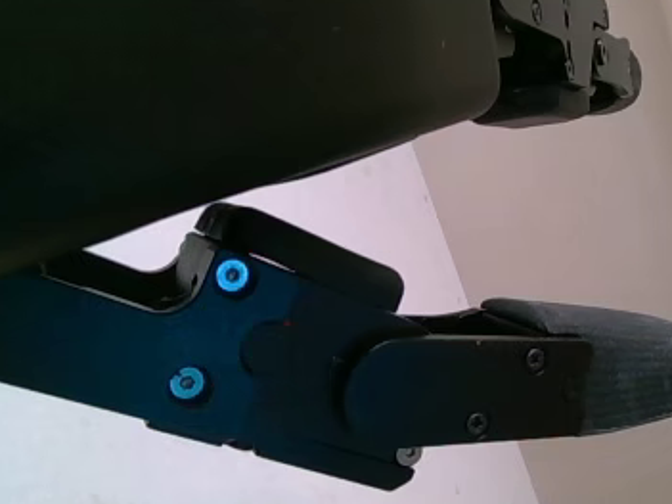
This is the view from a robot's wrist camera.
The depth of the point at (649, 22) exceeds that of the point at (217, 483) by 185 millimetres.
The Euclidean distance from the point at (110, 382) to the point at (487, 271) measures 460 millimetres.
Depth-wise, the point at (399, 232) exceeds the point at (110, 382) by 383 millimetres.
